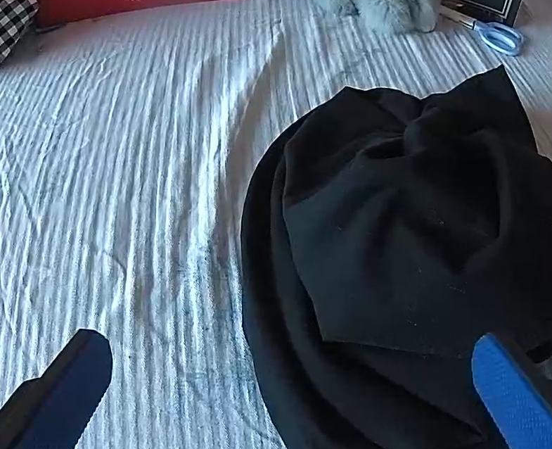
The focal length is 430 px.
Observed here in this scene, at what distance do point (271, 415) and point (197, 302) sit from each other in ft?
0.267

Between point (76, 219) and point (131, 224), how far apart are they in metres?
0.043

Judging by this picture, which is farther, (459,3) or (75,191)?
(459,3)

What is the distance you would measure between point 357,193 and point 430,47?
30.9 centimetres

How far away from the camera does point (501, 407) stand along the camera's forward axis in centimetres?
8.8

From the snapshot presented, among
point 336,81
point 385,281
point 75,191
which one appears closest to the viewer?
point 385,281

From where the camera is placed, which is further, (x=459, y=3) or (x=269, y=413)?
(x=459, y=3)

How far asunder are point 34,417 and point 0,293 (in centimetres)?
22.8

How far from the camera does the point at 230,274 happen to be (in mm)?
261

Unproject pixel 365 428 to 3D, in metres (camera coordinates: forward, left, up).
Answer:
(0.182, -0.041, -0.095)

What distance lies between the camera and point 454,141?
0.183 meters

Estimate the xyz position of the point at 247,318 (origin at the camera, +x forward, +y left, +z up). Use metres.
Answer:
(0.227, 0.015, -0.050)

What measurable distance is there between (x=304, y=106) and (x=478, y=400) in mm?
258

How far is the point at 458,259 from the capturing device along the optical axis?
0.158m

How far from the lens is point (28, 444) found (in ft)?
0.215

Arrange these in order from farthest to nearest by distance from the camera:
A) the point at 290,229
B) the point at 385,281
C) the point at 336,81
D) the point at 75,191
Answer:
the point at 336,81 → the point at 75,191 → the point at 290,229 → the point at 385,281

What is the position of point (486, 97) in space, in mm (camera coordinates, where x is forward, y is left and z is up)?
(301, -166, 99)

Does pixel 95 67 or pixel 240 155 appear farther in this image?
pixel 95 67

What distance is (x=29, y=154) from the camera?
318 mm

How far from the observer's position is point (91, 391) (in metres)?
0.095

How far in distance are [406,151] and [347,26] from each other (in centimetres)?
29.9

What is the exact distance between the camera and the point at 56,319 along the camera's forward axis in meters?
0.242

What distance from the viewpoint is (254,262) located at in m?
0.246
